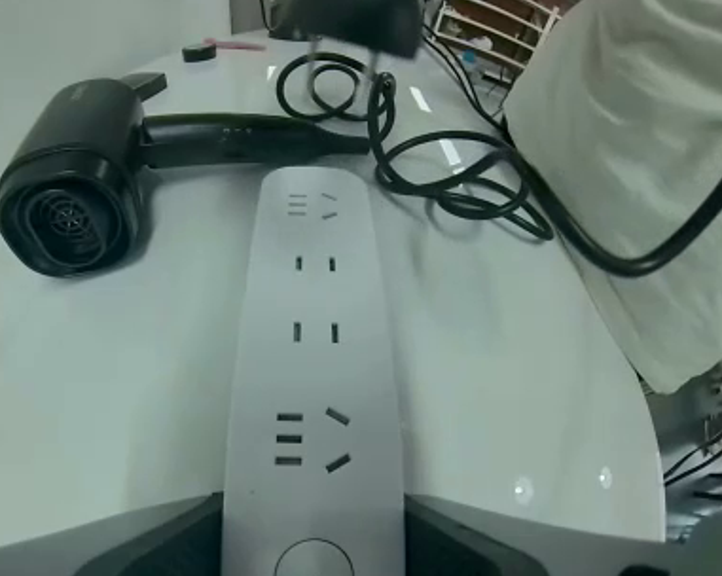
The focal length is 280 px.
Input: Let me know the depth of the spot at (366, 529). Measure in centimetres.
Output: 6.6 centimetres.
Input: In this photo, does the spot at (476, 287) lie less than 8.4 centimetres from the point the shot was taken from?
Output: No.
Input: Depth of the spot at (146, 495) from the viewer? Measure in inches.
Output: 2.9 inches.
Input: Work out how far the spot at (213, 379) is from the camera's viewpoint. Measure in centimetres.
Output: 10.8 centimetres.
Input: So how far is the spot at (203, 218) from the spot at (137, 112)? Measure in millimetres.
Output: 78 millimetres.
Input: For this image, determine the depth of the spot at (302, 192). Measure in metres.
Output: 0.132 metres.
